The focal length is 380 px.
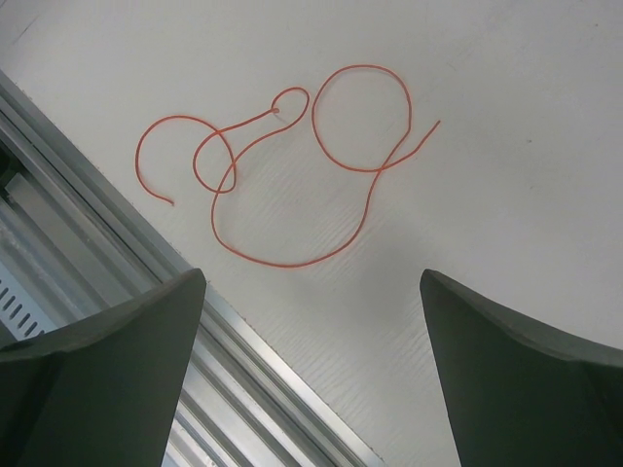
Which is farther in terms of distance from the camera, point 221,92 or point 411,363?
point 221,92

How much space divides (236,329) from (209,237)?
0.081 meters

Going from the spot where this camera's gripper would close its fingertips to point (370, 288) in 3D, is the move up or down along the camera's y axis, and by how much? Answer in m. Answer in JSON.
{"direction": "down", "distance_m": 0.022}

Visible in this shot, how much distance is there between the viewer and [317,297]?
307 mm

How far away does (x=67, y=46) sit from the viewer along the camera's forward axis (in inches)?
14.28

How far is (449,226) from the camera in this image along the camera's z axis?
0.967 ft

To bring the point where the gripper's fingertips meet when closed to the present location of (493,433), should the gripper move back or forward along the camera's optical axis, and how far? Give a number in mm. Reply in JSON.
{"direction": "back", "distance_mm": 58}

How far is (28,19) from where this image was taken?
37.2cm

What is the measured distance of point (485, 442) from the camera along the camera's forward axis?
95 mm

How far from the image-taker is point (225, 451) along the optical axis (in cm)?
30.9

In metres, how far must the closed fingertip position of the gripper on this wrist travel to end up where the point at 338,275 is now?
0.158

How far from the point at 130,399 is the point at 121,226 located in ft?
0.928

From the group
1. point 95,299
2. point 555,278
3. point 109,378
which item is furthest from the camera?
point 95,299

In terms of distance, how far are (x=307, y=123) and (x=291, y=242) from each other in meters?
0.102

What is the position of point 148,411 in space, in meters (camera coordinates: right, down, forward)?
(-0.045, 0.047, 0.103)

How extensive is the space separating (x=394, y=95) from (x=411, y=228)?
10.9cm

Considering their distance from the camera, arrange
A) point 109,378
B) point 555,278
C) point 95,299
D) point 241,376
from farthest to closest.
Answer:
point 95,299
point 241,376
point 555,278
point 109,378

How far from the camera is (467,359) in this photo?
0.106 m

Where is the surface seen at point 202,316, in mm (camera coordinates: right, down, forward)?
(-93, 66, 322)

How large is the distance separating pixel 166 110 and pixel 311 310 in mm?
220

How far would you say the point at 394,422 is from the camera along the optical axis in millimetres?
291

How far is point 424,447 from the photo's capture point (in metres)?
0.286

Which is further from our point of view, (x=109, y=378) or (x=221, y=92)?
(x=221, y=92)

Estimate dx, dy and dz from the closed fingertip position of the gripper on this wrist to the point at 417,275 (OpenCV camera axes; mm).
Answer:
(83, 11, 147)

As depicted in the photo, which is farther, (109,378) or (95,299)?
(95,299)

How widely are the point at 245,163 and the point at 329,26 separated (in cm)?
13.7

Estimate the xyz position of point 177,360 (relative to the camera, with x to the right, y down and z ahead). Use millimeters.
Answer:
(-44, 40, 124)
